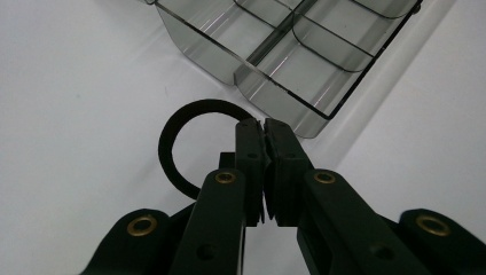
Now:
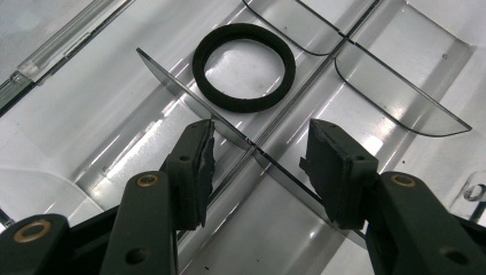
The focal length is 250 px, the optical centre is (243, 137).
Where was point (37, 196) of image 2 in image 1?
[166, 61]
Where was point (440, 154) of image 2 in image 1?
[410, 33]
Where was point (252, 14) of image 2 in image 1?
out of view
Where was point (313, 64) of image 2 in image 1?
out of view
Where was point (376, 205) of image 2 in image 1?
on the gripper
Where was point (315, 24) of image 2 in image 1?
out of view
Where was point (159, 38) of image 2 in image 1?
out of view
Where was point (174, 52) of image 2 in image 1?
out of view
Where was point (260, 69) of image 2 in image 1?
out of view
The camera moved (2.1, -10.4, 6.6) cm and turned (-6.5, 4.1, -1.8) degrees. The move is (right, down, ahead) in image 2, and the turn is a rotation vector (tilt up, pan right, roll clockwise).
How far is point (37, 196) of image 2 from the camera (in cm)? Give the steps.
Match in image 1: (166, 61)
Lens distortion: small
With the camera's turn undone = (166, 61) rotated by (6.5, -4.1, 1.8) degrees = (145, 23)
Shift in y = 23 - 196 = -173 px
Pixels from centre = 23 - 137 = -114 px
Depth = (focal length × move down - pixels from centre × move ahead) / shift = (250 × (-10.4) - (-114) × 6.6) / (-173) = (-2600 - (-752.4)) / (-173) = -1847.6 / (-173) = 10.7 cm
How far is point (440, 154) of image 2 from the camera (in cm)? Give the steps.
Match in image 1: (410, 33)
Lens distortion: small
With the camera's turn undone = (410, 33) rotated by (6.5, -4.1, 1.8) degrees = (397, 9)
Shift in y = 9 - 154 = -145 px
Pixels from centre = 9 - 137 = -128 px
Depth = (focal length × move down - pixels from centre × move ahead) / shift = (250 × (-10.4) - (-128) × 6.6) / (-145) = (-2600 - (-844.8)) / (-145) = -1755.2 / (-145) = 12.1 cm
